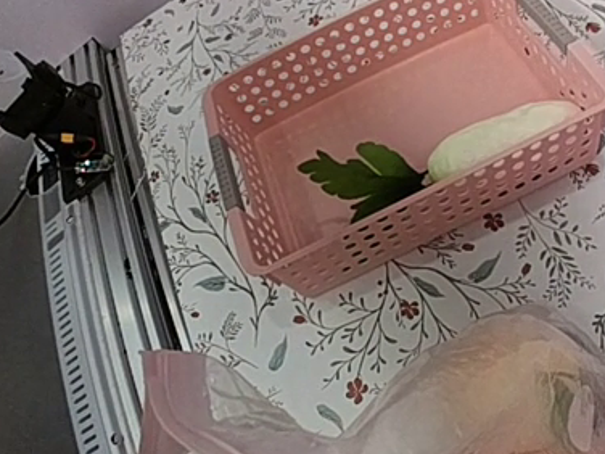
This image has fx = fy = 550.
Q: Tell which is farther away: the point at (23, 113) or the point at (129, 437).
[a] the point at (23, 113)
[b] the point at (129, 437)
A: a
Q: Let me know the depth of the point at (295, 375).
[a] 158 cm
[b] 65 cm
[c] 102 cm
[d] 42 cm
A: d
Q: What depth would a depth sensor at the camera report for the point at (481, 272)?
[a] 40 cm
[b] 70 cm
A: a
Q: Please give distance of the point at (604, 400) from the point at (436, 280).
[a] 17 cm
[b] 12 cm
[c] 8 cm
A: a
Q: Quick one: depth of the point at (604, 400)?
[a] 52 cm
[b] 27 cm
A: b
